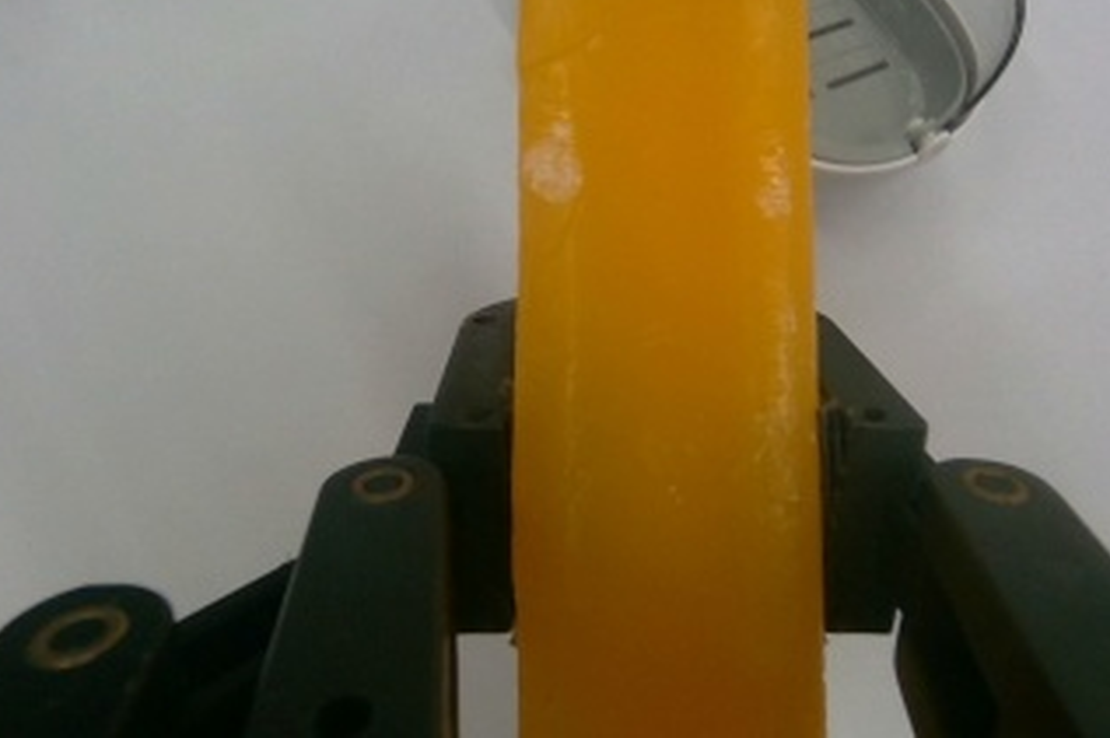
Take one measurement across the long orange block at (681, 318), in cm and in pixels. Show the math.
True size ~ 3.0 cm
Edges: (519, 318), (810, 318)
Size in pixels = 810 - 519 = 291 px
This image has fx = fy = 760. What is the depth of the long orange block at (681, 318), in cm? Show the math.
Depth = focal length * true size / size in pixels = 760 * 3.0 / 291 = 7.8 cm
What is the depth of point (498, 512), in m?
0.080
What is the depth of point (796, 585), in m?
0.074
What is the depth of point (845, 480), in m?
0.076
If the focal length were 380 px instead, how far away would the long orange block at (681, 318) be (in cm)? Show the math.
Depth = focal length * true size / size in pixels = 380 * 3.0 / 291 = 3.9 cm
